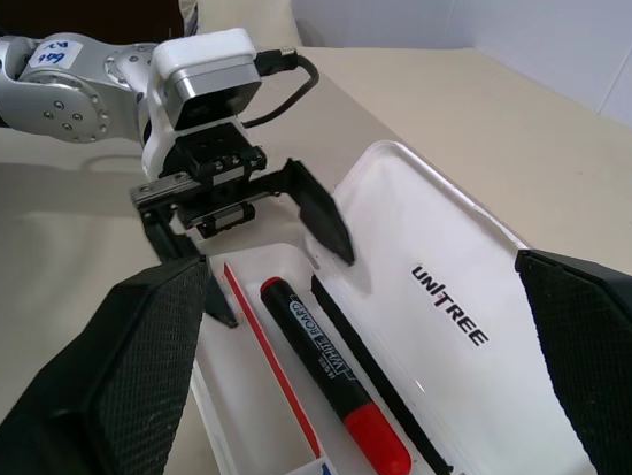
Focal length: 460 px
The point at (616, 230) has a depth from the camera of 40cm.
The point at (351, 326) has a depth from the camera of 26cm.
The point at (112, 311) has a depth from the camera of 7cm.
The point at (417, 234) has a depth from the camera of 25cm.
